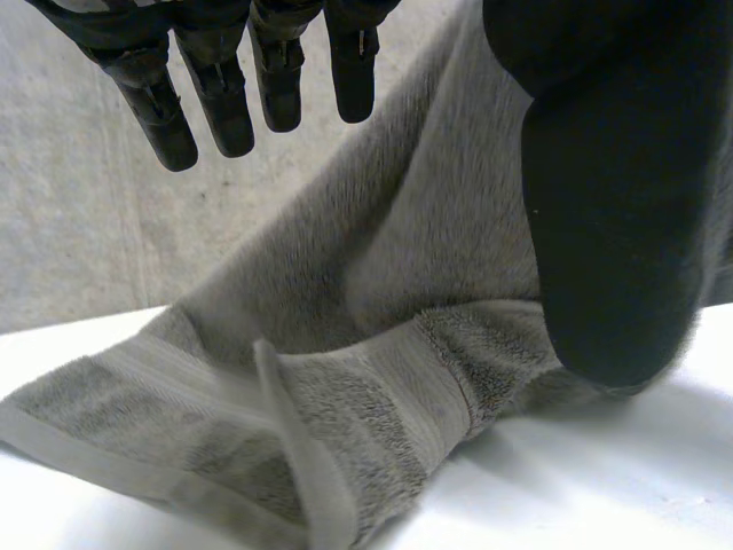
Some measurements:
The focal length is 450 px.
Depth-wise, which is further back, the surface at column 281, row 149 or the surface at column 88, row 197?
surface at column 281, row 149
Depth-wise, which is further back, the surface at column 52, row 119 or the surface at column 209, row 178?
surface at column 209, row 178
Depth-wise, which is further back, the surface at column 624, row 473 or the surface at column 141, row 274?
surface at column 141, row 274
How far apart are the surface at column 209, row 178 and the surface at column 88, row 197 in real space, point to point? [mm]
157
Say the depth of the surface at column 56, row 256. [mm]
569
